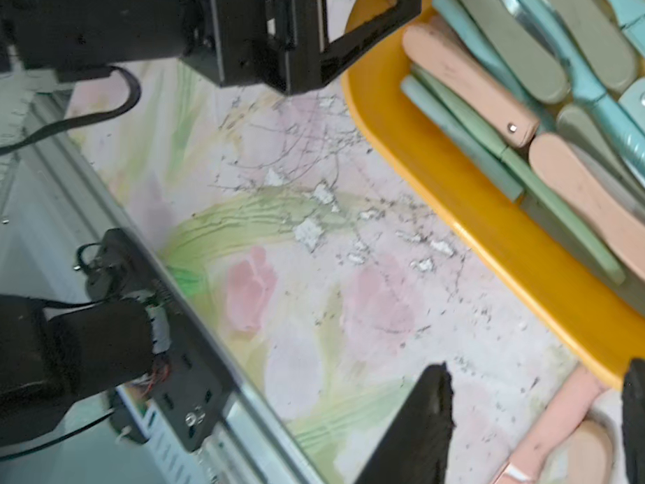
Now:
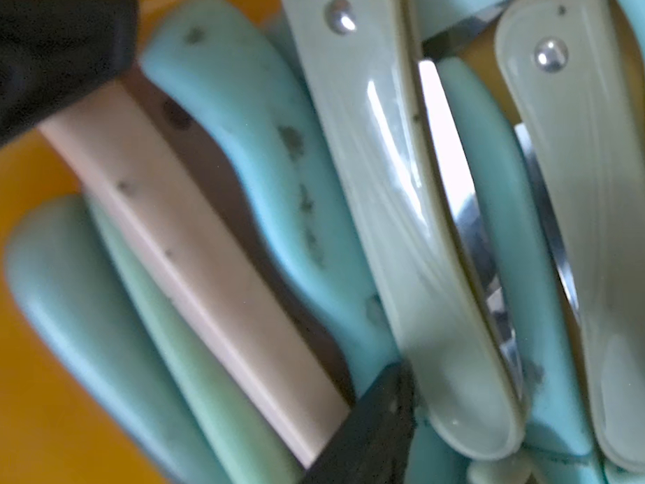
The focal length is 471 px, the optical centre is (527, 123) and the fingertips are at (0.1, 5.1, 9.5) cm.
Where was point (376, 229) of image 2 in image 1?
[495, 33]
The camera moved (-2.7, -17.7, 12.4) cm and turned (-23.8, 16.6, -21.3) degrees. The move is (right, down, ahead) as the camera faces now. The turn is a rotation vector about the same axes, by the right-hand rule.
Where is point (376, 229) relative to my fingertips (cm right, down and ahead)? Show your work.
Match in image 1: (495, 33)
Lens distortion: small
Corrected for the turn = (495, 33) rotated by (23.8, -16.6, 21.3) degrees = (420, -249)
Parallax in y = -249 - 229 = -478 px
Pixels from centre = -249 - 123 = -372 px
Depth = (focal length * move down - pixels from centre * move ahead) / parallax = (471 * (-17.7) - (-372) * 12.4) / (-478) = (-8336.7 - (-4612.8)) / (-478) = -3723.9 / (-478) = 7.8 cm
Right of the camera ≈ -2.5 cm
Down from the camera ≈ 1.6 cm
Offset = (right, down, depth) - fingertips = (-2.5, 1.6, 7.8) - (0.1, 5.1, 9.5) = (-2.6, -3.5, -1.7) cm
Between the fingers? no
